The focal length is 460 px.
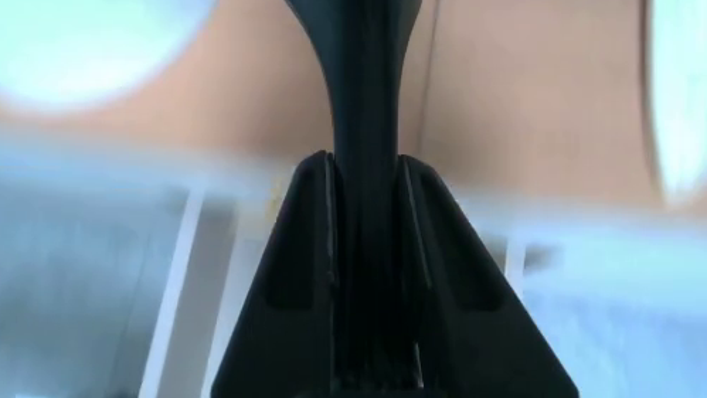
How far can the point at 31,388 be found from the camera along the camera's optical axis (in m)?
0.93

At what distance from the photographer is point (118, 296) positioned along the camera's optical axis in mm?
919

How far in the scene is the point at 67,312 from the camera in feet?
3.04

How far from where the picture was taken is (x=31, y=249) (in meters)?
0.94

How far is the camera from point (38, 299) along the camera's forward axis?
0.93m

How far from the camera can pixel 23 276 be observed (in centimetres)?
94.1

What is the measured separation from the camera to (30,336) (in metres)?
0.93

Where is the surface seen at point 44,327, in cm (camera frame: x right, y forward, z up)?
(-64.1, 93.0, -26.8)

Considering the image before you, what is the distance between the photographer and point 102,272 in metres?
0.93

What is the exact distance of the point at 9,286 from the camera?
3.092 ft
